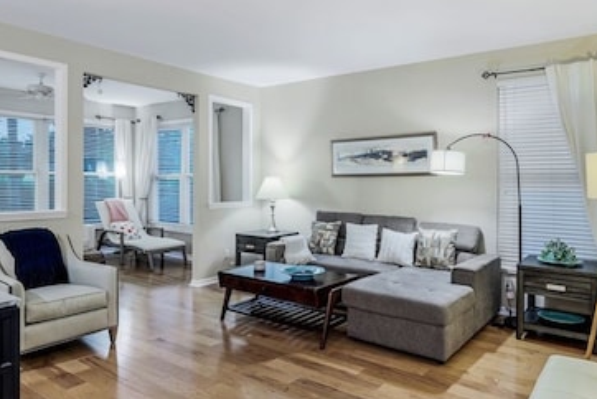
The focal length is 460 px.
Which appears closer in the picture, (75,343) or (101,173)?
(75,343)

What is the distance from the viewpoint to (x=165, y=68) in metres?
5.04

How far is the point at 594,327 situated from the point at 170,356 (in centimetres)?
291

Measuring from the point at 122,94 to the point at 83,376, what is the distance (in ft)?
15.5

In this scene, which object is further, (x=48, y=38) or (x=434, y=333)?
(x=48, y=38)

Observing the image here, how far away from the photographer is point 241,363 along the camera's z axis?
10.5 feet

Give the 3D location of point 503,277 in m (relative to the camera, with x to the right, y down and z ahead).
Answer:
(1.90, 0.72, 4.11)

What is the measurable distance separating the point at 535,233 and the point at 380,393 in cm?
227

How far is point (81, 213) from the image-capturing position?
4295 mm

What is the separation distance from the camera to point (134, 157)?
777 centimetres

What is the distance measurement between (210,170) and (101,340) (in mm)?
2302

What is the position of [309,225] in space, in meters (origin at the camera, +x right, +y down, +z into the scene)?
(0.15, 0.31, 5.71)

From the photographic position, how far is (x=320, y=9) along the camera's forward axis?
3.34 m

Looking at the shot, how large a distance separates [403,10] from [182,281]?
416 centimetres

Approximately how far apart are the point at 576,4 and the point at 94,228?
6910mm

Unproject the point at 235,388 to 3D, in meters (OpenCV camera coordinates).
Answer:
(-0.38, 1.15, 2.85)

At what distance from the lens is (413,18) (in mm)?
3484

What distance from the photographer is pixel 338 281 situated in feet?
12.3

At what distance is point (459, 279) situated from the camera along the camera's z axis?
3583mm

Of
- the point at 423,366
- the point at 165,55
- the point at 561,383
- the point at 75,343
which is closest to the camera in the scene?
the point at 561,383

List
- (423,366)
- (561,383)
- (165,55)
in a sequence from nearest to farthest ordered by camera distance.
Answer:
(561,383) → (423,366) → (165,55)

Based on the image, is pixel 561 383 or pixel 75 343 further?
pixel 75 343

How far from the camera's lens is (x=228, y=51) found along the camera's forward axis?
453 cm
